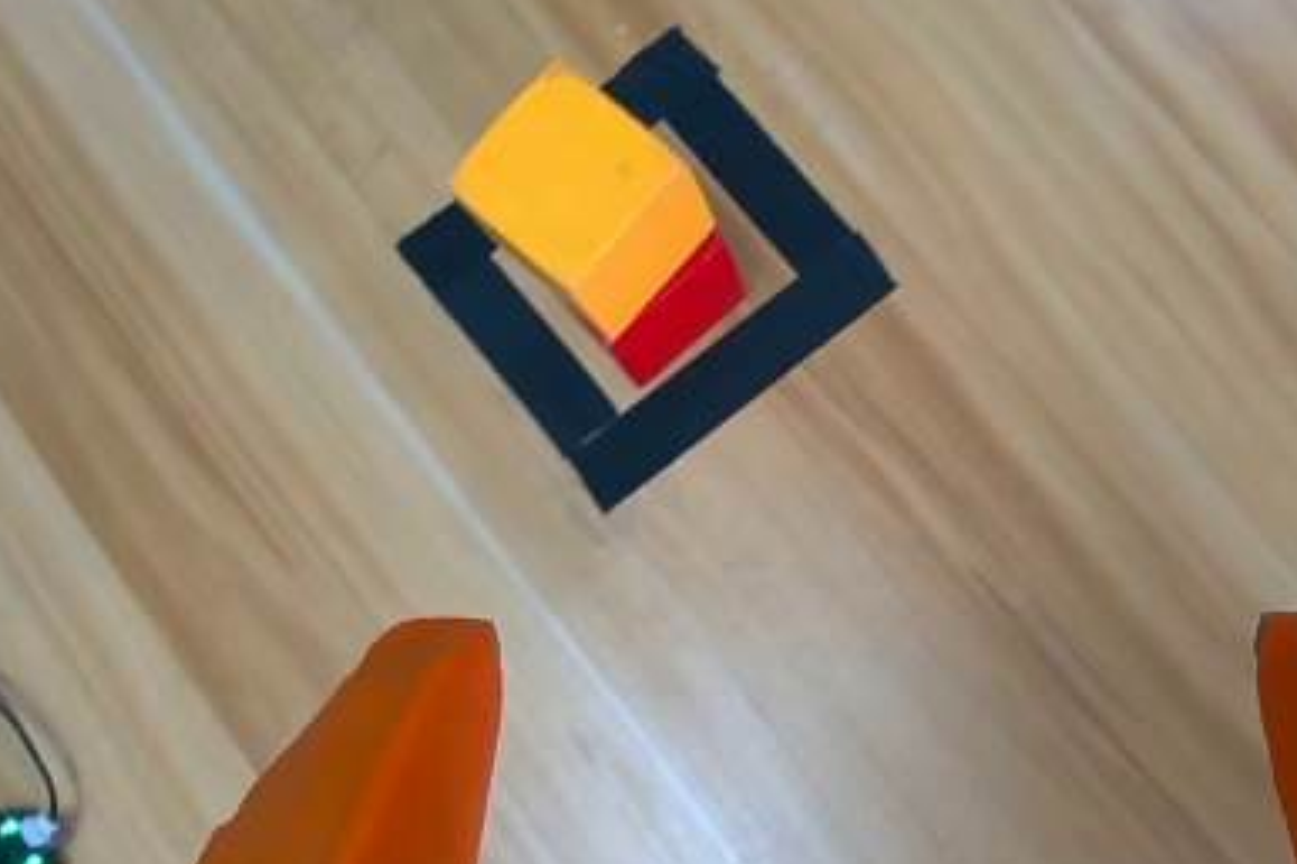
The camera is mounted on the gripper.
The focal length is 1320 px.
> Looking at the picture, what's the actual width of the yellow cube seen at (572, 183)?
About 5.1 cm.
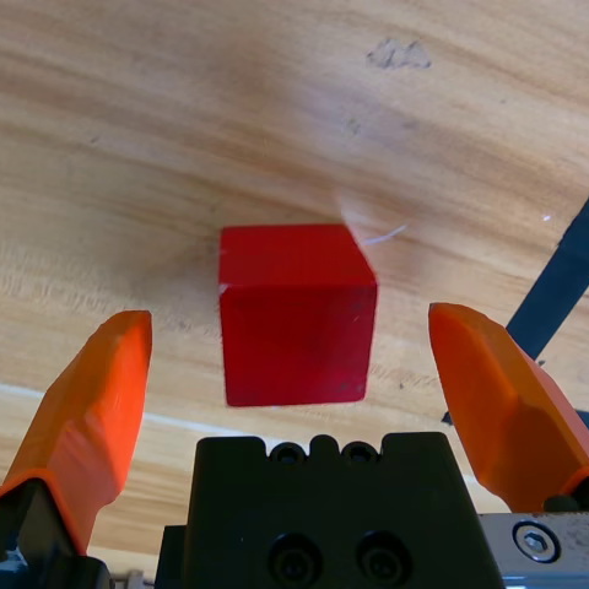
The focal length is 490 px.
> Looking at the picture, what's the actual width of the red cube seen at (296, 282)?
About 3.8 cm.
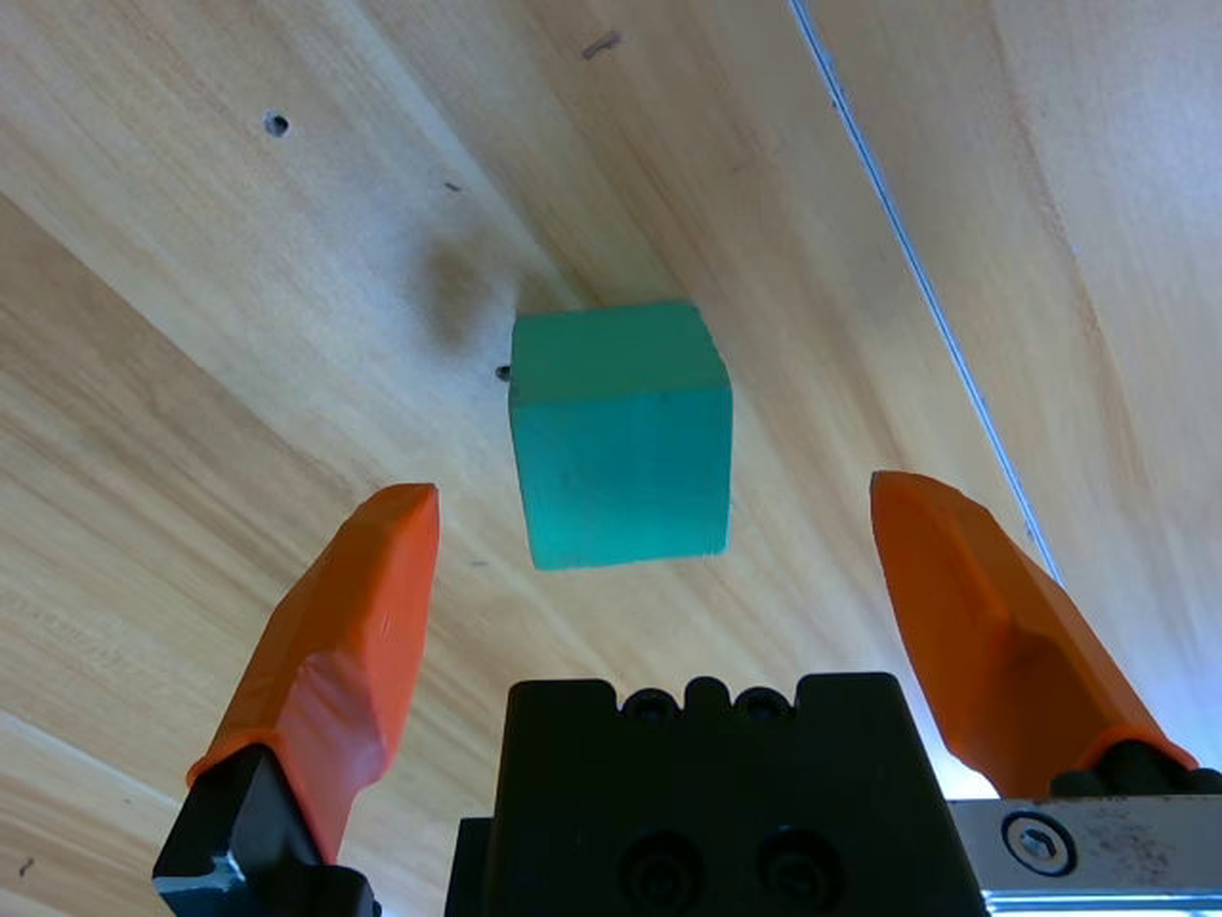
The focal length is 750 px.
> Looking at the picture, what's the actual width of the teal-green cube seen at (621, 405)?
About 4.0 cm.
